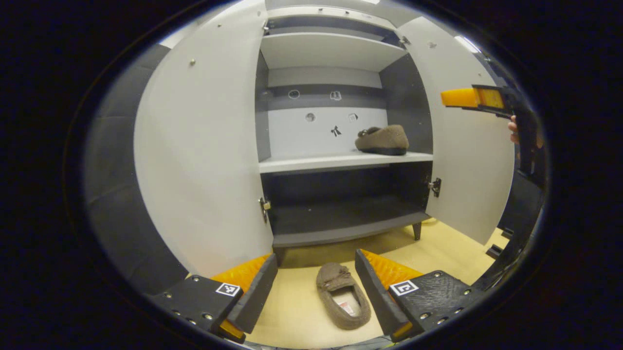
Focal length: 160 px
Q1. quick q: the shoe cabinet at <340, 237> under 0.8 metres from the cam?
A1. Yep.

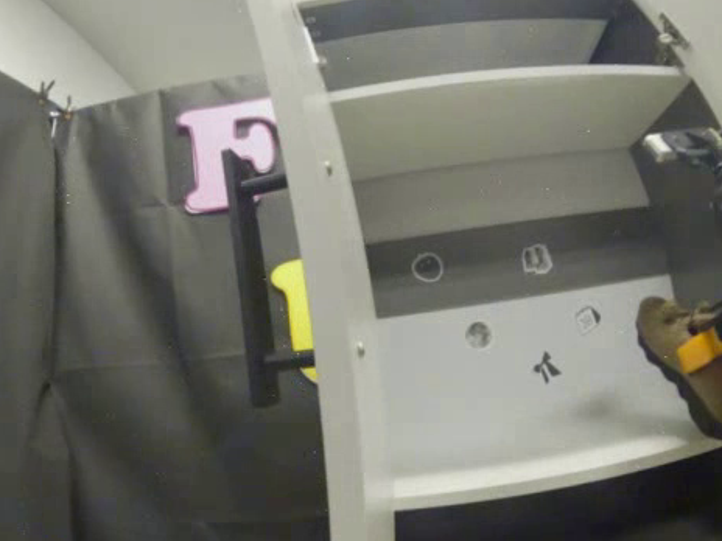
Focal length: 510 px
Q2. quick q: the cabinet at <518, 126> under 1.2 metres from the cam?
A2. Yep.

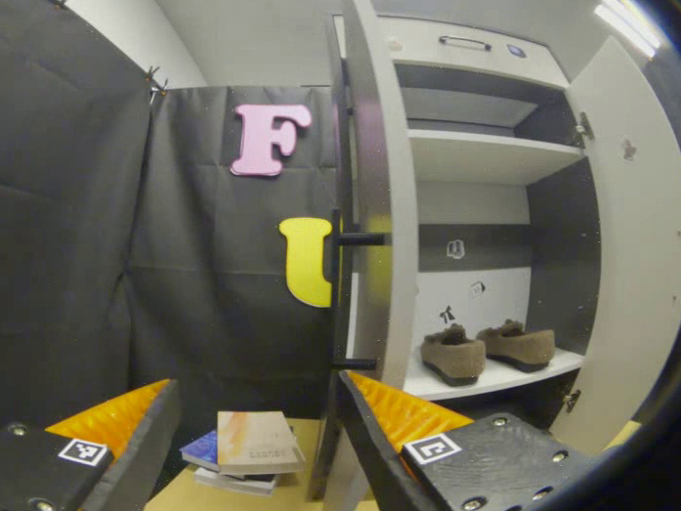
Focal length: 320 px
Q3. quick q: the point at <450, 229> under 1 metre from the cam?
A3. Yep.

